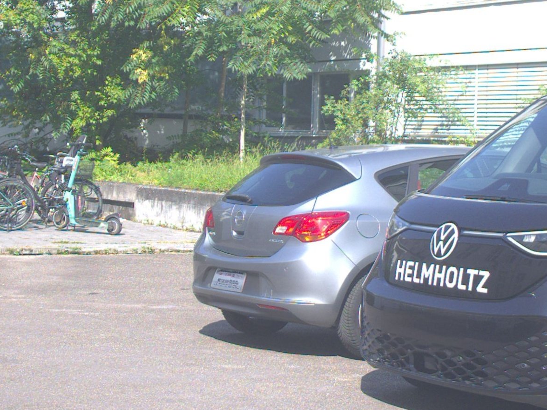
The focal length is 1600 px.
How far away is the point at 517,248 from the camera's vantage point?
325 inches

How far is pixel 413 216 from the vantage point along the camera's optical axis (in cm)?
897

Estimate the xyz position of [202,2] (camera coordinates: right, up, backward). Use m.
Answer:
(-1.07, 3.04, -24.04)

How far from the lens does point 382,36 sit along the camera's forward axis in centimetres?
2878

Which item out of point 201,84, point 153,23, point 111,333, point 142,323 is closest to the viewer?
point 111,333

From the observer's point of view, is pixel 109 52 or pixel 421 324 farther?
pixel 109 52

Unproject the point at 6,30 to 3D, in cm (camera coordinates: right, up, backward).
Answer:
(-428, 277, -2544)

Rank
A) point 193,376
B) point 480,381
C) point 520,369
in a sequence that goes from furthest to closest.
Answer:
point 193,376 > point 480,381 > point 520,369

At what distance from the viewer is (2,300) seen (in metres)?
14.7

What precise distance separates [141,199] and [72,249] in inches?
206

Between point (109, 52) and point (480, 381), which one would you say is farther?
point (109, 52)

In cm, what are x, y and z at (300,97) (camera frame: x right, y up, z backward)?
(46, 188, -2799)

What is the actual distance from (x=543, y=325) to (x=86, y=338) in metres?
4.56

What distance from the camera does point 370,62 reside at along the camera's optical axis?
29.2 metres

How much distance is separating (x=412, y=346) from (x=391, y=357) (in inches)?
7.8

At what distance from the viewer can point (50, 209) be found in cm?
2171

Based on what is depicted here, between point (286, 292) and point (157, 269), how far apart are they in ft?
23.2

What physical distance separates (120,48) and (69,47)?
0.87 metres

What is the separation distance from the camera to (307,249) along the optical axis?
10.7 m

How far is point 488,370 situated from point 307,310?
2436 millimetres

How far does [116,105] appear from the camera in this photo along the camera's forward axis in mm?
27801

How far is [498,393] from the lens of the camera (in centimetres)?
837
